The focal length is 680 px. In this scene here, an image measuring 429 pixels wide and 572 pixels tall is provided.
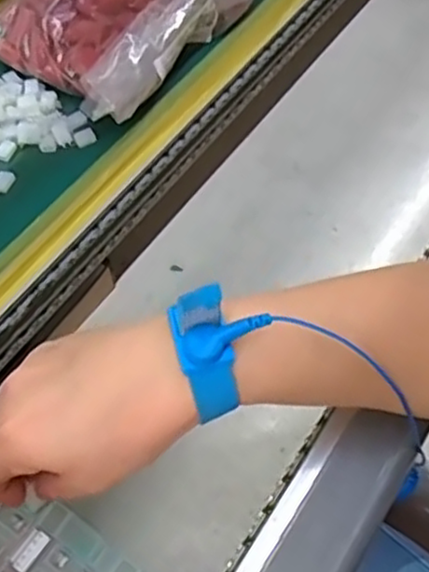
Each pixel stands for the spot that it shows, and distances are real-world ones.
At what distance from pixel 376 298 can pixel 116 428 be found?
0.455ft

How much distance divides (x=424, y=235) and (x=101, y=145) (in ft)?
0.924

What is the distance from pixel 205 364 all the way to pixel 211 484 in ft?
0.683

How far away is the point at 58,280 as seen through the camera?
427 millimetres

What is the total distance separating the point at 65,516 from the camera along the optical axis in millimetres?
358

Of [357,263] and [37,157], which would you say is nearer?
[37,157]

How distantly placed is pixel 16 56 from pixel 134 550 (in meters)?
0.343

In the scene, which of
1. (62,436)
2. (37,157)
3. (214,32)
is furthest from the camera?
(214,32)

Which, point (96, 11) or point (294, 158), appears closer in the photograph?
point (96, 11)

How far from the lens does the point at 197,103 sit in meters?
0.492

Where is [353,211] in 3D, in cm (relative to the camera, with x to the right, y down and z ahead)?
(12.0, -6.4, 57.9)

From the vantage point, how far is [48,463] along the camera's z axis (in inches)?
11.61

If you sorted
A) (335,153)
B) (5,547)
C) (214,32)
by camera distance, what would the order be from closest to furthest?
(5,547) → (214,32) → (335,153)

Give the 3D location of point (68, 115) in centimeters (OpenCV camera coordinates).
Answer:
(-10.2, -12.0, 46.6)

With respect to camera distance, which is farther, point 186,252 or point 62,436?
point 186,252

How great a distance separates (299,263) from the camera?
0.560 m

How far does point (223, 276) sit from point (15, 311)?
188 mm

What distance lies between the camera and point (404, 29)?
2.180 feet

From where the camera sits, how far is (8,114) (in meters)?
0.457

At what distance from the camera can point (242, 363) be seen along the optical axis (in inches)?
11.64

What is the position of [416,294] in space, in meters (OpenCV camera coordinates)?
(0.100, 0.004, 0.340)

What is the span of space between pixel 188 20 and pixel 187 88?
0.051 m

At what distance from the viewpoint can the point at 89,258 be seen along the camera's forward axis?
1.501 ft
